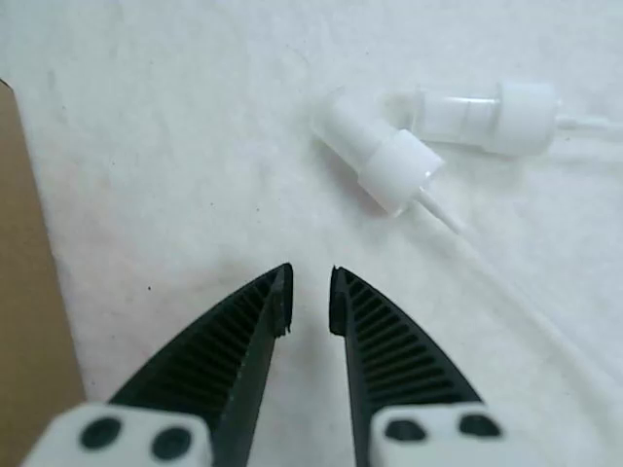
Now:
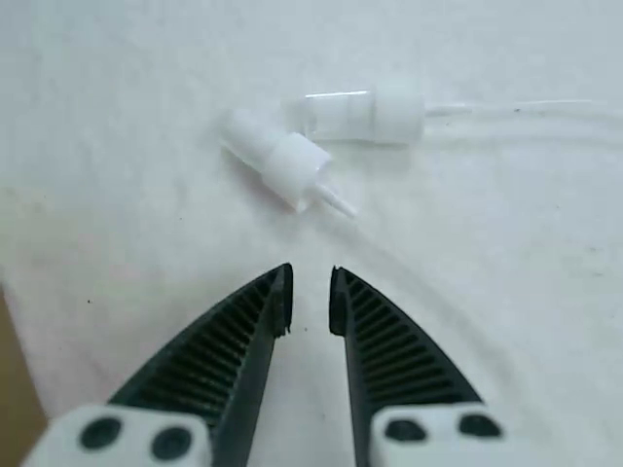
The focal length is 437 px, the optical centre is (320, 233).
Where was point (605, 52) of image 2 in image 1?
out of view
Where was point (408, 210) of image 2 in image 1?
[514, 230]
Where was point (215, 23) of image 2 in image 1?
[315, 1]
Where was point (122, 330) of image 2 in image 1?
[185, 321]
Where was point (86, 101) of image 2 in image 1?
[168, 70]
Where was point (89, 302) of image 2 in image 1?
[149, 288]
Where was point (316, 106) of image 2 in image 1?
[427, 103]
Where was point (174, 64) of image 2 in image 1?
[267, 41]
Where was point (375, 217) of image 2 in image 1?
[475, 233]
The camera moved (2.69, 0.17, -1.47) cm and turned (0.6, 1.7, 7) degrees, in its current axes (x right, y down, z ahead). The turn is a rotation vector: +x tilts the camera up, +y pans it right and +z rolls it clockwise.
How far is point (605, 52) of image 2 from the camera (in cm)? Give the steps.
Match in image 1: out of view, so can't triangulate
Depth ≈ 17.2 cm
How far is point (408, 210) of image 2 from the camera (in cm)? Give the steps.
Match in image 1: (514, 230)
Lens distortion: small
Without the rotation = (514, 230) rotated by (-0.6, -1.7, -7) degrees = (497, 212)
Shift in x = 497 - 408 = 89 px
Pixels from centre = 497 - 320 = 177 px
Depth = (focal length · move right - pixels from centre · move ahead) / shift = (437 · 2.69 - 177 · (-1.47)) / 89 = (1175.53 - (-260.19)) / 89 = 1435.72 / 89 = 16.1 cm
